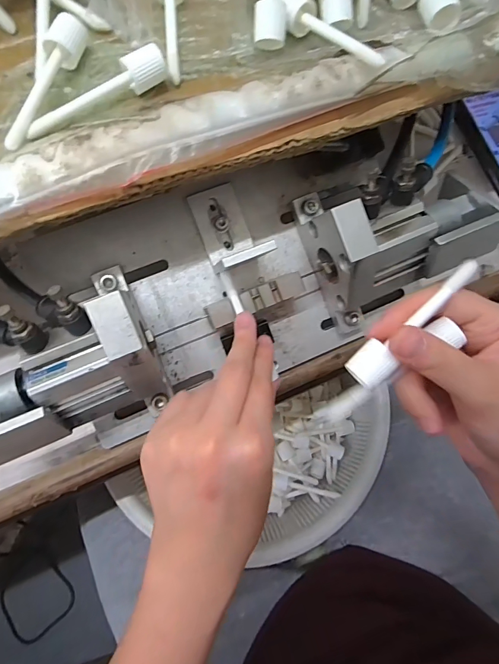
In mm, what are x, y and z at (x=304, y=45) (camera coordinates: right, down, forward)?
(33, -177, 225)

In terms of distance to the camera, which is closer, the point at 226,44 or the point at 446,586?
the point at 226,44

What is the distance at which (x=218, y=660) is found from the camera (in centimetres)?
37.8

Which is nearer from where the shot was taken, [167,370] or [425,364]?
[425,364]

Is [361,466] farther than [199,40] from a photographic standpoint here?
Yes

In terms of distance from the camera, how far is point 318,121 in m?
0.211

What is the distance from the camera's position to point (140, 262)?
0.917 ft

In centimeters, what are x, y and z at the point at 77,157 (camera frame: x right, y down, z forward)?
(-8.7, -8.8, 18.6)

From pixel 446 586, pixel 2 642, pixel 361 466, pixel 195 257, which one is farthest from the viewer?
pixel 2 642

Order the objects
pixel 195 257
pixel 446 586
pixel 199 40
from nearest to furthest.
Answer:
pixel 199 40
pixel 195 257
pixel 446 586

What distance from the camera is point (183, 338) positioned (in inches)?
11.48

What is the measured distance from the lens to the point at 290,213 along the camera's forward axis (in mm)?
295

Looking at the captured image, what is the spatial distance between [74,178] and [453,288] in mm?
196

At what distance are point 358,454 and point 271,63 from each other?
0.440 m

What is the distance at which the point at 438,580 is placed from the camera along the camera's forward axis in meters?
0.395

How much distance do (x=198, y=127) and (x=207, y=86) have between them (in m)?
0.040

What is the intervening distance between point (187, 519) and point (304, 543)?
303 millimetres

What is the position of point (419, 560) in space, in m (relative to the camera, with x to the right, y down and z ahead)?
(0.172, 0.230, 0.418)

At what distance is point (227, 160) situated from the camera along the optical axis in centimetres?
20.4

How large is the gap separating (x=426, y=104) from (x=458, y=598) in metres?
0.415

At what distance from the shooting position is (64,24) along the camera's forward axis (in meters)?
0.193

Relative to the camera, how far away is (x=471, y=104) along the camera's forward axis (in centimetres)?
38.5
